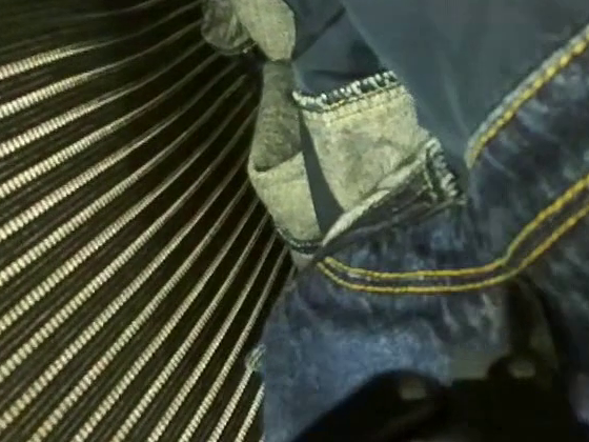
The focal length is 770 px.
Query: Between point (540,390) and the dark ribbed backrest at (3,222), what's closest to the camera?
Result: point (540,390)
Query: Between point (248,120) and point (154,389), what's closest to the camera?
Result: point (154,389)
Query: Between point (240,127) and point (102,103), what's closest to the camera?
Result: point (102,103)
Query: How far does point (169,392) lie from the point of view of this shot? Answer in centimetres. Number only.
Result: 26.4
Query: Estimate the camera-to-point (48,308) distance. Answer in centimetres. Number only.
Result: 23.7
